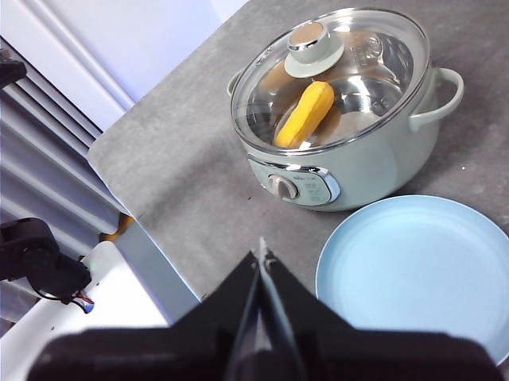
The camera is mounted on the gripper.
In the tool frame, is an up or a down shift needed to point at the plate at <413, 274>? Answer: down
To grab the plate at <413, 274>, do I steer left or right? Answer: right
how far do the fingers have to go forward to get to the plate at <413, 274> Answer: ~20.9 cm
